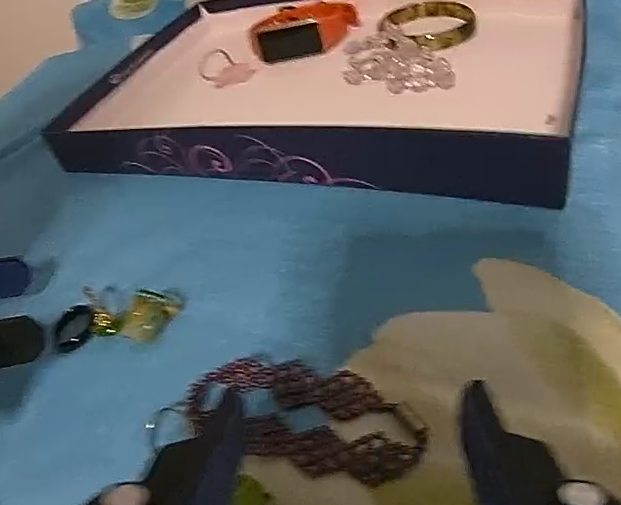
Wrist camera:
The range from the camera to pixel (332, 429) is 141 mm.
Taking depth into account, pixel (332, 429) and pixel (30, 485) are 113 mm apart.
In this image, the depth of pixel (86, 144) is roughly 276 mm.
